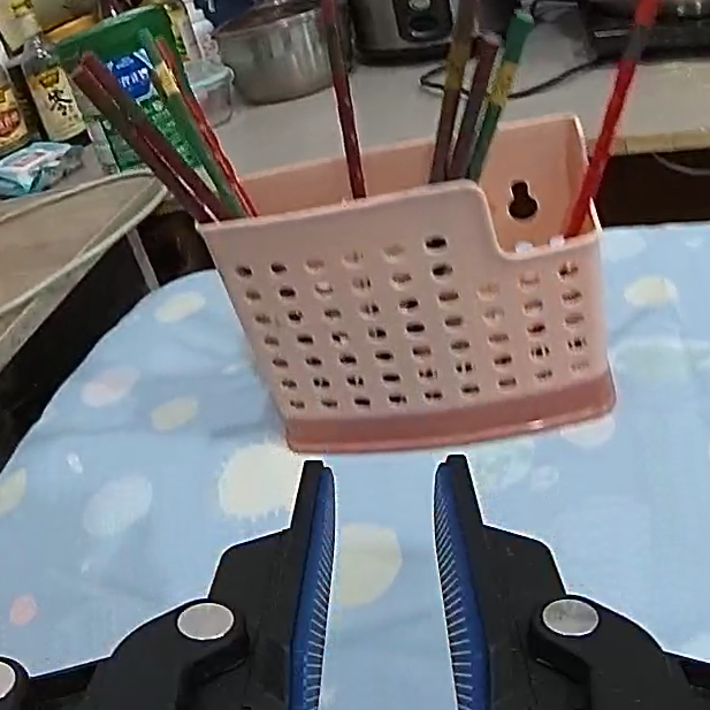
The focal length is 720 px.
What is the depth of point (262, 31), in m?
0.845
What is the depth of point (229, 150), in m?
0.785
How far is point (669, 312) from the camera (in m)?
0.420
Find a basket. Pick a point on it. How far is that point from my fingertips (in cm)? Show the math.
Where the fingertips would meet: pixel (388, 505), depth ≈ 12.9 cm
Basket: pixel (399, 321), depth ≈ 34.0 cm
Ahead = object depth − fingertip depth = 34.0 − 12.9 = 21.1 cm
Right of the fingertips ≈ 0.7 cm
Down from the fingertips ≈ -3.0 cm
Total distance = √(ahead² + right² + down²) = √(21.1² + 0.7² + (-3.0)²) = 21.3 cm
